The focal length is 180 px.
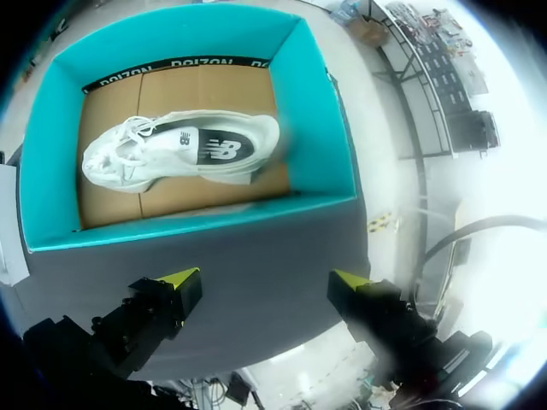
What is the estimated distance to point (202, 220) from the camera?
0.145 metres

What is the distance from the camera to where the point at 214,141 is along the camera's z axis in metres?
0.231

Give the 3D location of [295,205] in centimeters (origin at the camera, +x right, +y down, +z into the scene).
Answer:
(2.7, -0.1, 17.5)

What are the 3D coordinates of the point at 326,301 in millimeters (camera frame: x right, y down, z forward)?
(140, 228, 375)

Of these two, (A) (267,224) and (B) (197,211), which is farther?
(A) (267,224)

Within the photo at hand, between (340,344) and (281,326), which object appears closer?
(281,326)

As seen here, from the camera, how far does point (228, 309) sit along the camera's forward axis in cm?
29.5

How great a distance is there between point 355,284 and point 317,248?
0.283 m

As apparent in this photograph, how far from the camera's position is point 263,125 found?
18.8 cm

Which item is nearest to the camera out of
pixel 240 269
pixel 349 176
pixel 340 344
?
pixel 349 176

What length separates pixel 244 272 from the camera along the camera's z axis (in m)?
0.303

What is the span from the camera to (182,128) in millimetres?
187

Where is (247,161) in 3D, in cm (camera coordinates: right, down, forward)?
(-2.3, -5.1, 20.1)

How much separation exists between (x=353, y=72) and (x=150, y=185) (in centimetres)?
213.6

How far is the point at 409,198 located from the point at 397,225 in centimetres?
46.1

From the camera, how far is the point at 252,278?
0.308 metres

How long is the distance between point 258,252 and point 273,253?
3.0cm

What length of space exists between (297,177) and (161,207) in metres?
0.221

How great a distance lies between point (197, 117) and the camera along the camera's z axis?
0.184 m

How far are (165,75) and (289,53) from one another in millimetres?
224

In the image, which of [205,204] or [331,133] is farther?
[205,204]

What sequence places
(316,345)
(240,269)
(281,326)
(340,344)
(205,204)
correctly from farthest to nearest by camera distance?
(340,344) > (316,345) > (281,326) > (240,269) > (205,204)

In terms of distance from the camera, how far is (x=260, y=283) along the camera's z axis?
1.030 feet
